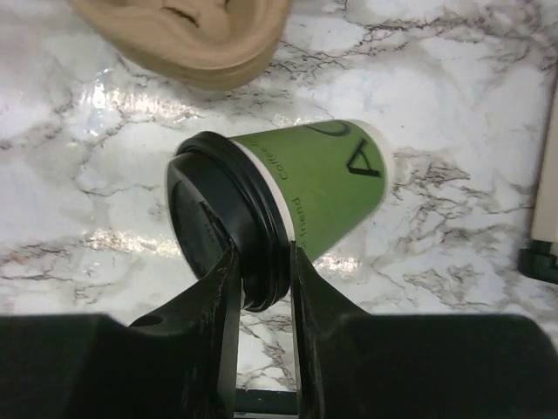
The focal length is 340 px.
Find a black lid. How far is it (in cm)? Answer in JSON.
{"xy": [221, 202], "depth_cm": 13.3}
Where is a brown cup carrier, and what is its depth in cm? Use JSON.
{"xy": [210, 44], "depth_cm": 15.5}
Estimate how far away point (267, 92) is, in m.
0.253
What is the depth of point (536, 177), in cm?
29.5
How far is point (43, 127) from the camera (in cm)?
23.5
